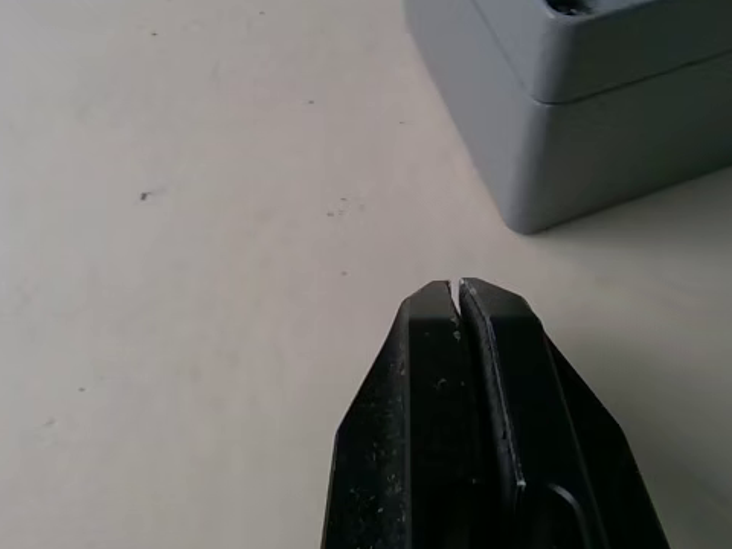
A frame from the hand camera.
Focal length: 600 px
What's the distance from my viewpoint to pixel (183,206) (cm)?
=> 13.4 cm
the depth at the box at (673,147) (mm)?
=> 104 mm
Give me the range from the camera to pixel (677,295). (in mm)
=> 112 mm
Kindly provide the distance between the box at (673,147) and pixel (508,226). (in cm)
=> 3.4 cm
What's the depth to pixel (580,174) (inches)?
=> 4.1 in
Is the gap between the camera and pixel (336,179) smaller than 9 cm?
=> no
